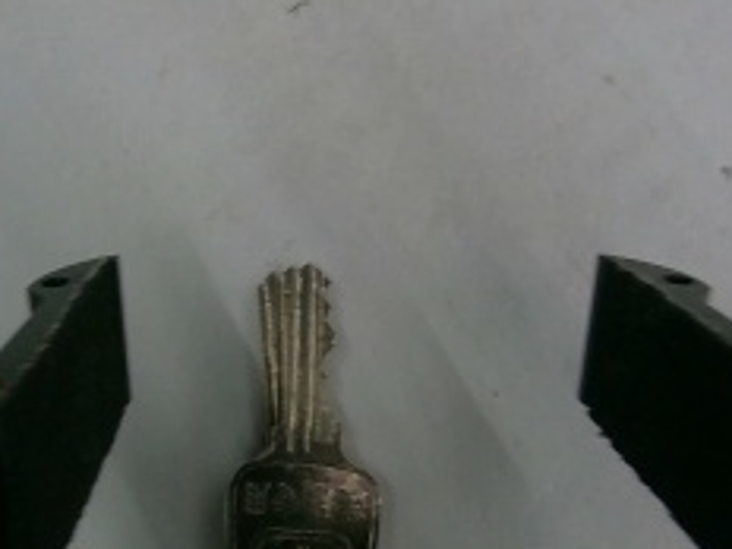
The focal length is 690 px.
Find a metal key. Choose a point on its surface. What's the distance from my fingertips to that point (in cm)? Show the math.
Where the fingertips would meet: pixel (337, 313), depth ≈ 11.2 cm
Metal key: pixel (304, 500), depth ≈ 10.8 cm
Ahead = object depth − fingertip depth = 10.8 − 11.2 = -0.4 cm
Right of the fingertips ≈ -0.6 cm
Down from the fingertips ≈ 2.9 cm
Total distance = √(ahead² + right² + down²) = √((-0.4)² + (-0.6)² + 2.9²) = 3.0 cm
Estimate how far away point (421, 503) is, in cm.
11.5
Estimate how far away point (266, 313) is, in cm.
12.1
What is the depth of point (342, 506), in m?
0.109
